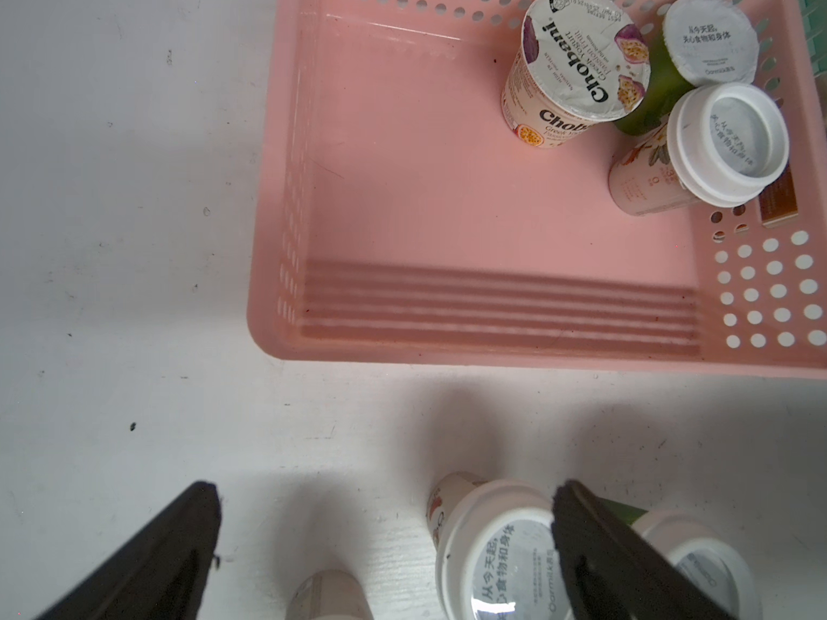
<question>Nudging the Chobani yogurt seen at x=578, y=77 so it sits nearer the image's vertical centre line means moving it which way, left or right?</question>
<answer>left</answer>
<question>To place a caption next to the Chobani yogurt inside the gap between the Chobani yogurt and the gripper, should it sit to the left or right of the Chobani yogurt?</question>
<answer>left</answer>
